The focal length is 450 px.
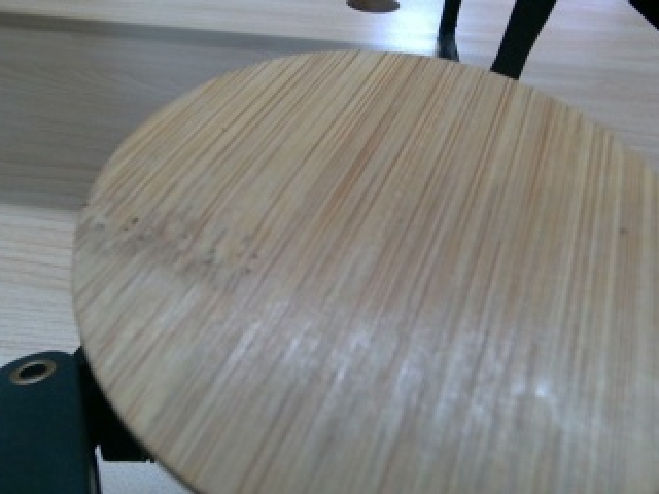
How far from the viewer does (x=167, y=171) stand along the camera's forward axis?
3.06 inches

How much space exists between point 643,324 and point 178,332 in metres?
0.066

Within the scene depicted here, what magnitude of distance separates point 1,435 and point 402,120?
0.278 feet

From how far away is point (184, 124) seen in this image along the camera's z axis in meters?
0.085

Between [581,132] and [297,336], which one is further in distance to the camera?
[581,132]

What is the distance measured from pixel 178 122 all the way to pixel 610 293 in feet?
0.260

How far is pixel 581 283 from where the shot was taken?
69 millimetres

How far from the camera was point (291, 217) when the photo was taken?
73 mm

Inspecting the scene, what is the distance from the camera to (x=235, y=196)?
0.075 metres

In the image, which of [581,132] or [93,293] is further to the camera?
[581,132]

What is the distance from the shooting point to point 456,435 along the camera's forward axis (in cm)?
5.5

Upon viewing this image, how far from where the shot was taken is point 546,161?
0.084 meters

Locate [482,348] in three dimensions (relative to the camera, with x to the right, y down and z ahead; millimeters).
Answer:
(21, 14, 62)

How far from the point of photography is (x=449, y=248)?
0.071 meters

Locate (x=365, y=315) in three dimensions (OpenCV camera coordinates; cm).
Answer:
(0.5, 1.0, 6.4)

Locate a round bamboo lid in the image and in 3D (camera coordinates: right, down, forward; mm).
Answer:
(398, 278), at (10, 5, 67)

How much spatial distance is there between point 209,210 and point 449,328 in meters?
0.042
